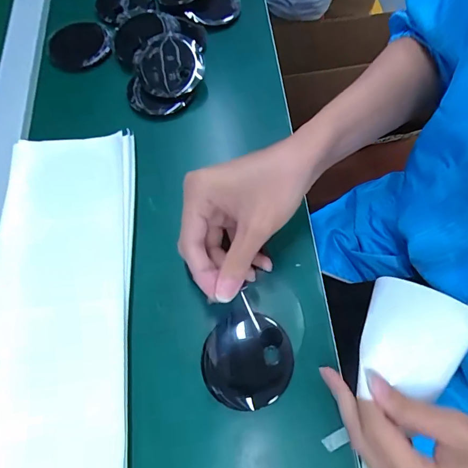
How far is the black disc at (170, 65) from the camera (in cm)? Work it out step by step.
Endpoints: (135, 65), (204, 65)
Real size ≈ 8.2 cm
Size in the image = 204 − 135 = 69 px
Focal length ≈ 370 px
Distance from the camera = focal length × real size ÷ size in the image = 370 × 8.2 ÷ 69 = 44.0 cm
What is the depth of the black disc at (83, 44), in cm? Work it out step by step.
Endpoints: (48, 46), (111, 46)
Real size ≈ 8.2 cm
Size in the image = 111 − 48 = 63 px
Distance from the camera = focal length × real size ÷ size in the image = 370 × 8.2 ÷ 63 = 48.2 cm
